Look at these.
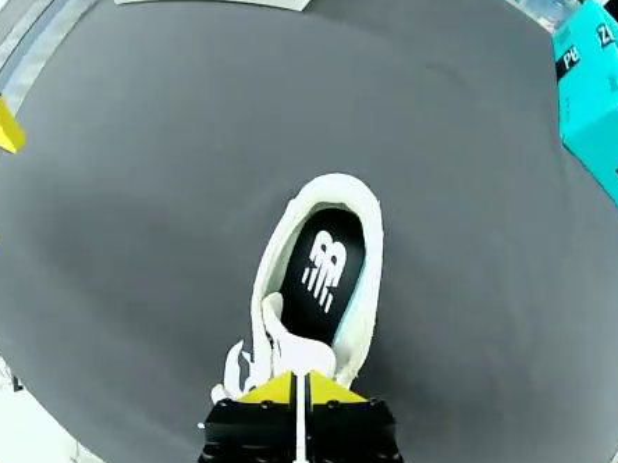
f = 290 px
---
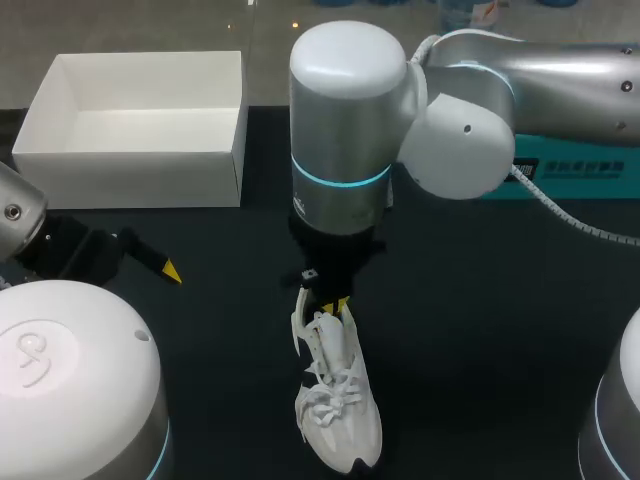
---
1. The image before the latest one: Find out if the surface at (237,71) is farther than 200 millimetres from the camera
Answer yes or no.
Yes
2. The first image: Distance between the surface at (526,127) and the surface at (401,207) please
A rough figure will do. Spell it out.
Two hundred thirty-one millimetres
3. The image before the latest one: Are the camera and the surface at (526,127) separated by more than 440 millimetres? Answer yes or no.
No
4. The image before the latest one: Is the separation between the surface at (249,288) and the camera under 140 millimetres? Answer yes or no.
No
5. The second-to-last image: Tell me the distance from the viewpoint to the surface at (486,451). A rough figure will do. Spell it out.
Two hundred thirty-seven millimetres
